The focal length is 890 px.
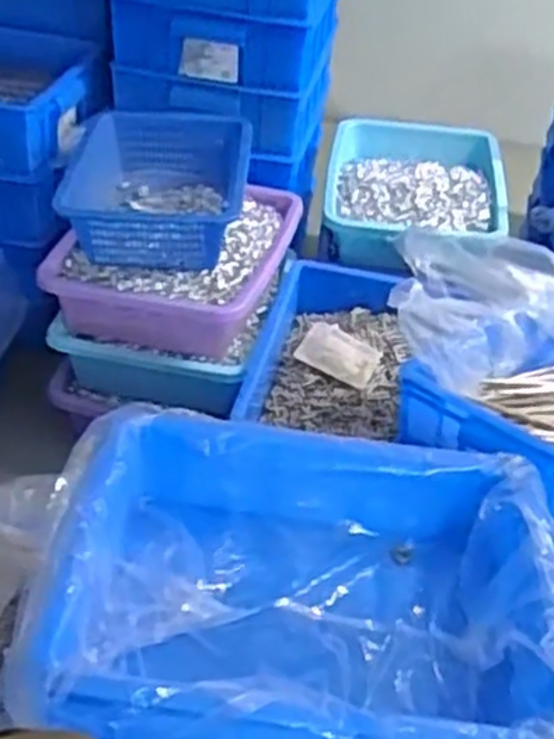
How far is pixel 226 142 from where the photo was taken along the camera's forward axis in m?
1.319

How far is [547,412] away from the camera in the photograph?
1.010 metres

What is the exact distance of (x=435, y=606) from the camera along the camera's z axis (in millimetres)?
847

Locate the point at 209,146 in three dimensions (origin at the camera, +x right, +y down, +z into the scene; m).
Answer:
(-0.099, -0.328, 1.328)

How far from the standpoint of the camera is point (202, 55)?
1.327m

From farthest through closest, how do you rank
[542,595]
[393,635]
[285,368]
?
[285,368] > [393,635] > [542,595]

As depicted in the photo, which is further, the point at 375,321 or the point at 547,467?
the point at 375,321

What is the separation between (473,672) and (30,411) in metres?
0.831

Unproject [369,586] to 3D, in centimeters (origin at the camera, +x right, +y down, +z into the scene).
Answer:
(9.0, 21.1, 84.9)

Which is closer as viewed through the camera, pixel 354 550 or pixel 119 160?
pixel 354 550

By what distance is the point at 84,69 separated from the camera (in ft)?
4.473

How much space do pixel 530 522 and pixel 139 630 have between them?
1.208ft

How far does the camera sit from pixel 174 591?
82.6 cm

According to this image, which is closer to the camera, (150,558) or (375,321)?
(150,558)

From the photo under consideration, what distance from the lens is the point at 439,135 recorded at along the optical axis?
1586 mm

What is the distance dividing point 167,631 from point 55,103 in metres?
0.798

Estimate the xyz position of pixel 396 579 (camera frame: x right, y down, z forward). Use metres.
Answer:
(0.118, 0.208, 0.865)

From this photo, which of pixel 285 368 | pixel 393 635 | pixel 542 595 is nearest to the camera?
pixel 542 595

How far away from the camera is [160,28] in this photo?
1.323m

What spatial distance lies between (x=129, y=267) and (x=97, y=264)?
0.165 feet

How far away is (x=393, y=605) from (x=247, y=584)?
0.464ft

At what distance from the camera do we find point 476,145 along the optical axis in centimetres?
157.8

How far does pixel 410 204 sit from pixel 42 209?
0.563 meters
